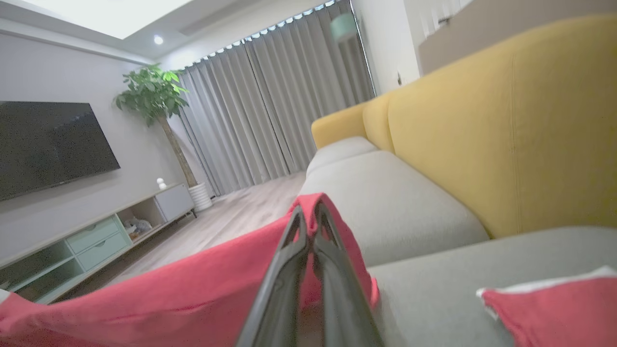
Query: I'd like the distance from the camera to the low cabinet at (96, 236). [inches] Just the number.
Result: 71.9
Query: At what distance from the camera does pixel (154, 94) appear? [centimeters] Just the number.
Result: 280.8
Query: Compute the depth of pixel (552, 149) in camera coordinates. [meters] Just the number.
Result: 0.402
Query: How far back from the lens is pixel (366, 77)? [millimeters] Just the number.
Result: 3290
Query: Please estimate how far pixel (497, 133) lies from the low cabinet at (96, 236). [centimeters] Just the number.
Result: 250.9
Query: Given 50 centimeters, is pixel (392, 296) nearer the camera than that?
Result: yep
